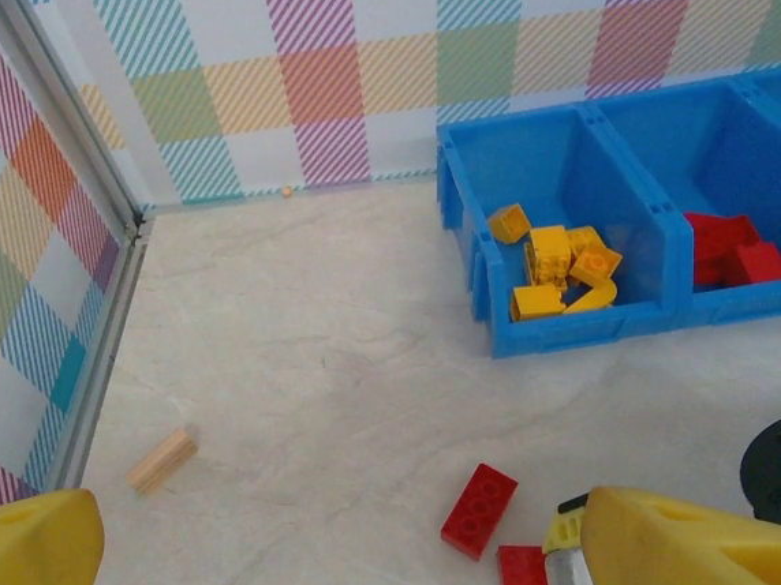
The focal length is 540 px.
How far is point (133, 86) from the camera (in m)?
0.61
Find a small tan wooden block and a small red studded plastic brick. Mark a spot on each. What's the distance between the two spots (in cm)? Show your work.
Small tan wooden block: at (172, 453), depth ≈ 46.2 cm
Small red studded plastic brick: at (478, 510), depth ≈ 40.0 cm
Offset across the image ≈ 24.9 cm
Depth offset = 46.2 - 40.0 = 6.2 cm
Straight-line distance = √(offset across the image² + depth offset²) = √(24.9² + 6.2²) = 25.7 cm
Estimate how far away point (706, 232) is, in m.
0.51
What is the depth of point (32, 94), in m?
0.57
